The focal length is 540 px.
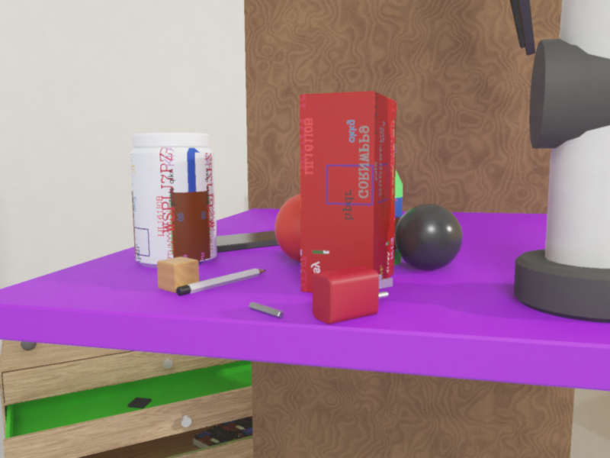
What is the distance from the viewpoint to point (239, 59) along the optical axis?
2.840 metres

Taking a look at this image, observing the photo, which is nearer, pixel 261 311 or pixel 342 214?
pixel 261 311

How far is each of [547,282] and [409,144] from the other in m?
0.710

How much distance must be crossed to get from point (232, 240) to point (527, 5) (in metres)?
0.526

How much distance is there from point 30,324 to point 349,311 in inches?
9.95

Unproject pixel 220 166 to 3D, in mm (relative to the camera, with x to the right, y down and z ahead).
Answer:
(-444, -332, 2865)

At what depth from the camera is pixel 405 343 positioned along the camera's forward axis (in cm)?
36.2

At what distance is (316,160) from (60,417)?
51.41 inches

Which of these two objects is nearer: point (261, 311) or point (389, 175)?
point (261, 311)

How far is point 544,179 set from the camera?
1.024m

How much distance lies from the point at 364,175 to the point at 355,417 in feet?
2.857

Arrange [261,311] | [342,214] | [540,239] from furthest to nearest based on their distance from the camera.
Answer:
[540,239] > [342,214] > [261,311]

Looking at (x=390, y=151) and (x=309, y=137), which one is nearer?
(x=309, y=137)

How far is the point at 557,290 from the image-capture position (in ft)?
1.269

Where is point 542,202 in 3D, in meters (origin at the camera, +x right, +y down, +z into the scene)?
(0.450, -0.050, 1.030)

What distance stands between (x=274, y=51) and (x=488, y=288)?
78.9 cm

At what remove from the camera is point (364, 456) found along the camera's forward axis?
1184 mm

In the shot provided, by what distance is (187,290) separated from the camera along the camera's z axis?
45.4 cm

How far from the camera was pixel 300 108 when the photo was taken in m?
0.443

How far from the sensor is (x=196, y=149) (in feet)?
1.827

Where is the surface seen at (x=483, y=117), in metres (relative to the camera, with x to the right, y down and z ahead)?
(0.339, -0.211, 1.034)

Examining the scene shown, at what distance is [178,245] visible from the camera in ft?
1.818

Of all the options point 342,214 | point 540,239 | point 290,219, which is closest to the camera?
point 342,214
